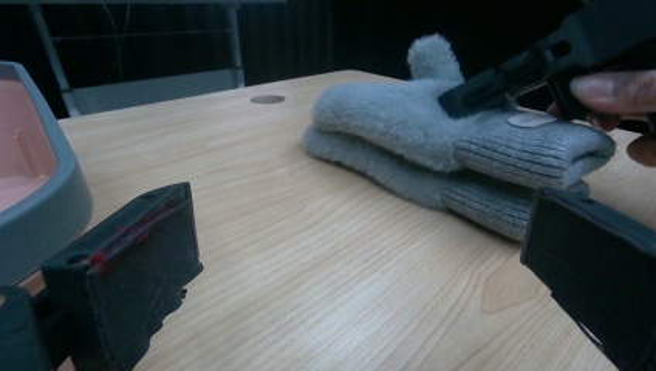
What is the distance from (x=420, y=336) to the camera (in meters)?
0.151

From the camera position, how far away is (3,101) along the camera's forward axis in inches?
9.61

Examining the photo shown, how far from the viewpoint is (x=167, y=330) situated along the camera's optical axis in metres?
0.152

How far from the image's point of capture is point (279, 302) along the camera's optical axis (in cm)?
16.7

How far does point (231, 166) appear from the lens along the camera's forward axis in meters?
0.298

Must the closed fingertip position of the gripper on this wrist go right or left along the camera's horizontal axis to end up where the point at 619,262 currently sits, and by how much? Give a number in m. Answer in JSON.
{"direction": "right", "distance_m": 0.047}

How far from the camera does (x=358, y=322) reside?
0.515 ft

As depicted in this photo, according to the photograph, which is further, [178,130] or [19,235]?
[178,130]

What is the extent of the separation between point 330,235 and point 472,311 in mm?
91

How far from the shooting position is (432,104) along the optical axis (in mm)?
237

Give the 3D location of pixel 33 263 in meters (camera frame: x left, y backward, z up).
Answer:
(0.074, -0.084, -0.020)

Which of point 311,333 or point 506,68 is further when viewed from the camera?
point 506,68

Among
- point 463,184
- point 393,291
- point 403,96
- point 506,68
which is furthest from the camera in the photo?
point 403,96

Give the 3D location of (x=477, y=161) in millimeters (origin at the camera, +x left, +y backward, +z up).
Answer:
(-90, -202, 15)

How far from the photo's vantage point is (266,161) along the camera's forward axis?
1.008 feet

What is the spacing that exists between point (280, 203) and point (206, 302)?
96 millimetres

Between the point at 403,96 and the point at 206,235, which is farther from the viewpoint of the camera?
the point at 403,96

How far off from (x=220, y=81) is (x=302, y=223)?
124.1cm

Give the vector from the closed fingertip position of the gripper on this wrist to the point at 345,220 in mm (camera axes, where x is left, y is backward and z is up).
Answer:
(-2, -115, -16)

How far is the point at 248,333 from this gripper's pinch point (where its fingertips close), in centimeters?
8.4

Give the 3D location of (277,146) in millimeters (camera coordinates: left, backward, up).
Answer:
(51, -338, 40)

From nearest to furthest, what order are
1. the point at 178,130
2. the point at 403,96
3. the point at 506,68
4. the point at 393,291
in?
the point at 393,291 < the point at 506,68 < the point at 403,96 < the point at 178,130

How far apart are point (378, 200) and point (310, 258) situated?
0.265 ft

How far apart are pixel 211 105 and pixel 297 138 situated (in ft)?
0.571

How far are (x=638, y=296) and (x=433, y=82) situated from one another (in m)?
0.210

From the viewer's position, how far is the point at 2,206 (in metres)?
0.235

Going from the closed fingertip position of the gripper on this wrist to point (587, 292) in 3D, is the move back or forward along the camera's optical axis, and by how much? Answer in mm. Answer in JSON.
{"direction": "back", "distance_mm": 41}
